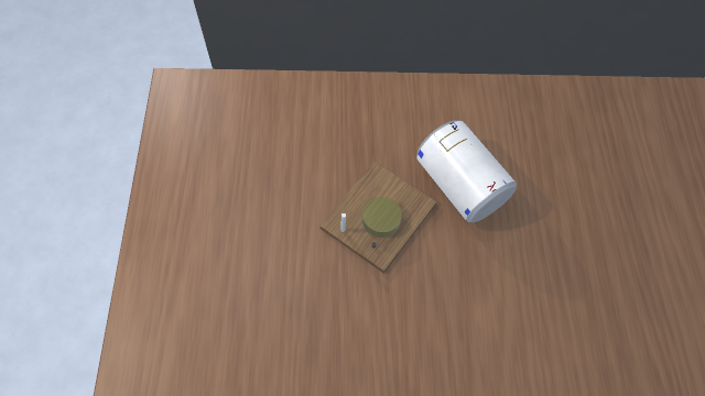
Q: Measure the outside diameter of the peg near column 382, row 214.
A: 0.05m.
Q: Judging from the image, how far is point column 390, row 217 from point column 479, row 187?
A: 0.11m.
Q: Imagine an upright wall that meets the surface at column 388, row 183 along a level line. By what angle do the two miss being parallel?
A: 90 deg.
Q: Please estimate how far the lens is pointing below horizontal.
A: 64 deg.
